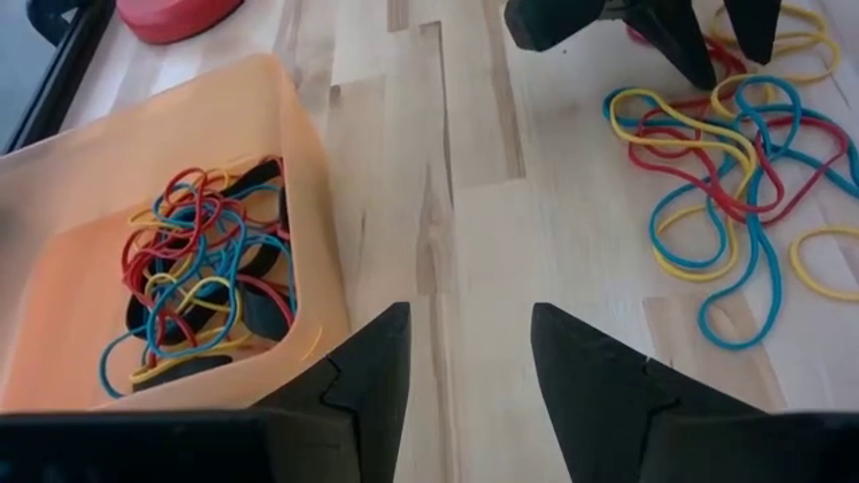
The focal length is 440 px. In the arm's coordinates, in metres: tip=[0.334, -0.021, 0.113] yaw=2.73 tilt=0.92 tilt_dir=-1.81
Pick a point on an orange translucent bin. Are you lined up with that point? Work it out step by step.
Orange translucent bin: at (224, 120)
Spot straight below the gripper: (508, 405)
Error right in the image ≈ -0.161 m
Error up in the image ≈ 0.173 m
Image right, in the arm's axes = (cos(yaw), sin(yaw)) = (cos(2.73), sin(2.73)) = (-0.916, 0.400)
Image up, in the arm's axes = (-sin(yaw), cos(yaw)) = (-0.400, -0.916)
Move = error right × image right + error up × image up = -0.161 × (-0.916, 0.400) + 0.173 × (-0.400, -0.916) = (0.078, -0.223) m
Target = tip + move = (0.334, -0.021) + (0.078, -0.223) = (0.412, -0.244) m
Distance to move = √(0.078² + (-0.223)²) = 0.236 m
Lined up (within 0.02 m)? 0.236 ≥ 0.02, so no
